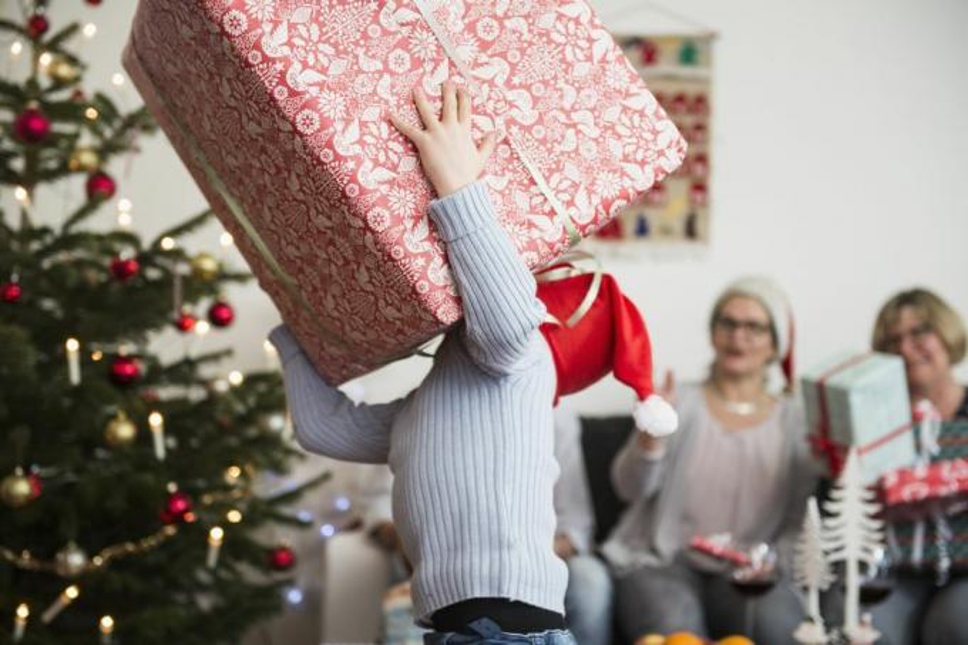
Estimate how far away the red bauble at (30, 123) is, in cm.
243.6
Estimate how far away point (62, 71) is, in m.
2.58
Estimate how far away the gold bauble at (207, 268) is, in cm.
266.8
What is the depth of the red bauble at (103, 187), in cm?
255.3
